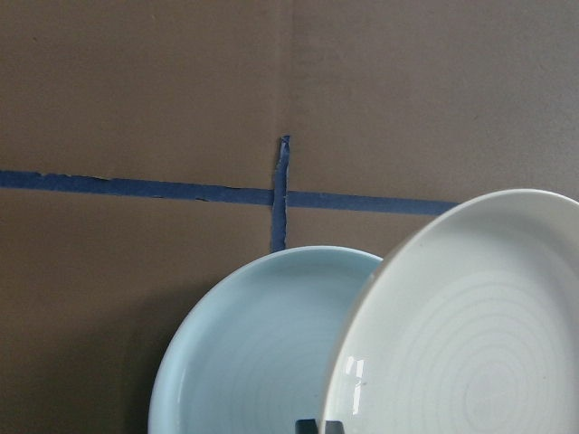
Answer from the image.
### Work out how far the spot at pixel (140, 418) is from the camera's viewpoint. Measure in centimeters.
22.8

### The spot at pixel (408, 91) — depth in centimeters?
27.0

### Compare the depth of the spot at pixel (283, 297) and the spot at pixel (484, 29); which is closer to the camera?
spot at pixel (283, 297)

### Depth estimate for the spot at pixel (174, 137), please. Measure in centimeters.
24.1

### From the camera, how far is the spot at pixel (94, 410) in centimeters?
22.4

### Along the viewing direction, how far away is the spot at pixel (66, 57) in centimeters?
23.3

